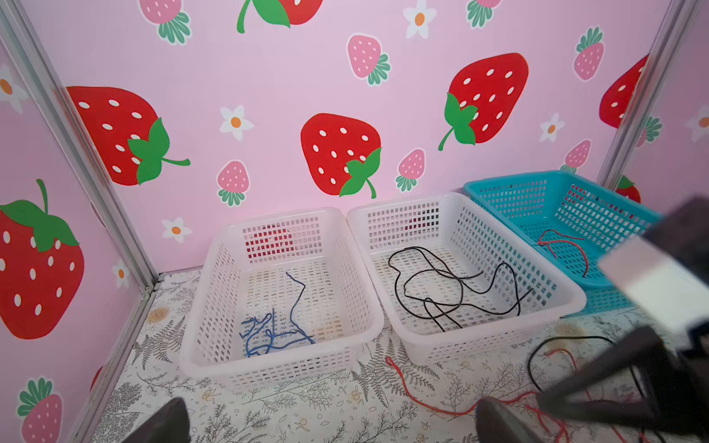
The spot at pixel (18, 37) is at a depth of 16 inches.
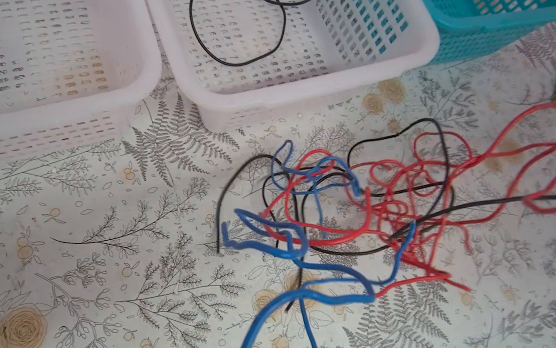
The spot at pixel (436, 282) is at a depth of 14 inches.
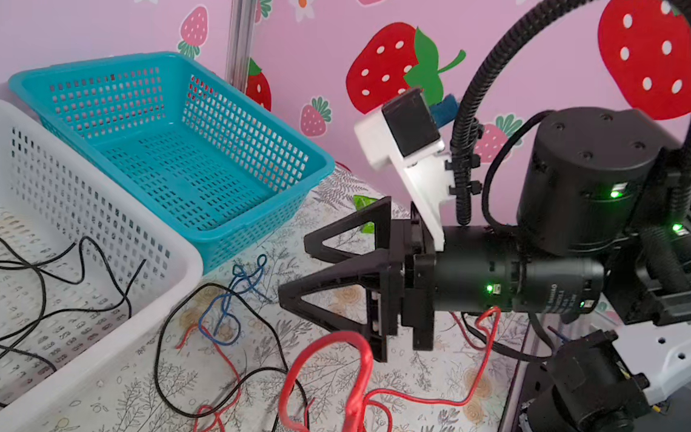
The spot at pixel (599, 263) is at a depth of 9 inches.
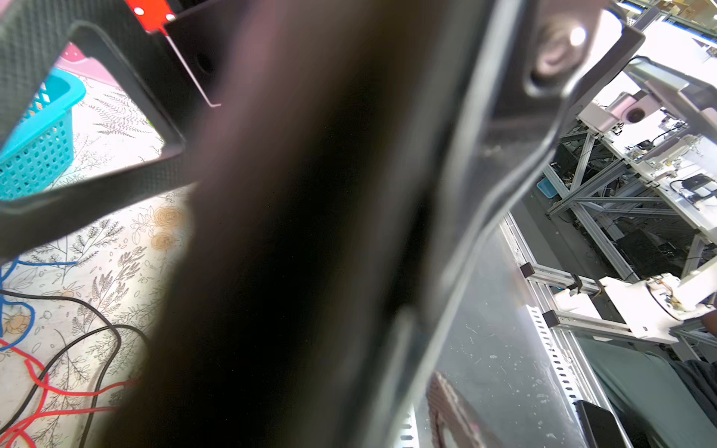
The spot at pixel (621, 309) is at a depth of 25 inches.
